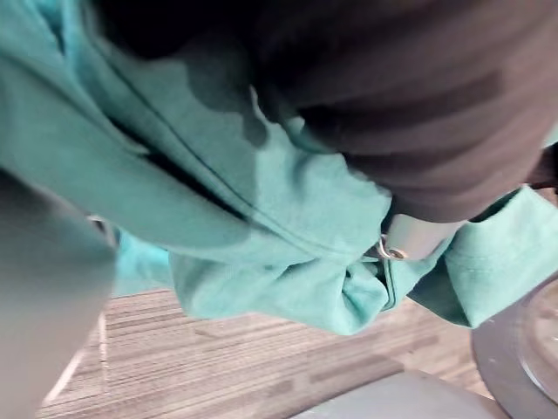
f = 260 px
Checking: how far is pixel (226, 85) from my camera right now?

2.4 inches

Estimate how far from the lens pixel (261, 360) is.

24.2 inches

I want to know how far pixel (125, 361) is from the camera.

20.1 inches

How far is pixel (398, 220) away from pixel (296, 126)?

2.1 inches

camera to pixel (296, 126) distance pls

2.6 inches

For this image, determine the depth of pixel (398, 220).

3.8 inches

